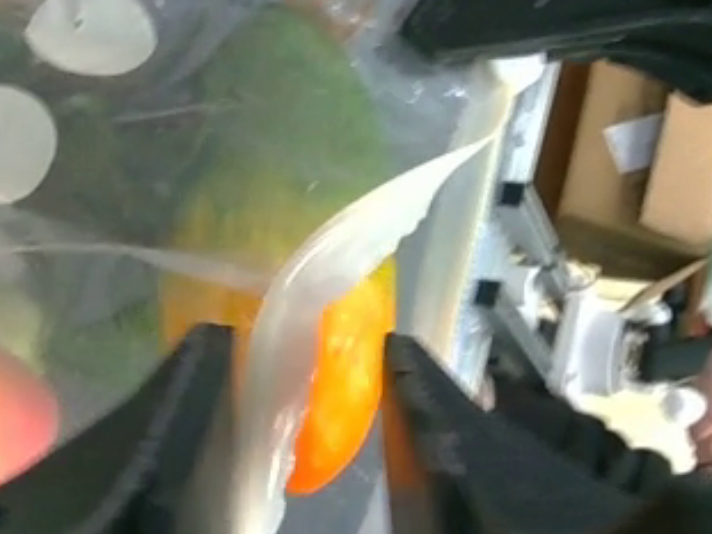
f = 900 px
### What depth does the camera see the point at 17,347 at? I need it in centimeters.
17.8 cm

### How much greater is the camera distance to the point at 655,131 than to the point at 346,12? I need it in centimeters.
118.7 cm

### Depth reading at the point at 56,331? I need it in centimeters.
18.0 cm

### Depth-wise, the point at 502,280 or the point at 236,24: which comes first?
The point at 236,24

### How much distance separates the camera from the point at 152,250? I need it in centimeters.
18.9 cm

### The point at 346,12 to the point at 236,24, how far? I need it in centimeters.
2.9 cm

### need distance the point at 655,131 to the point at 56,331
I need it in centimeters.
136.1 cm

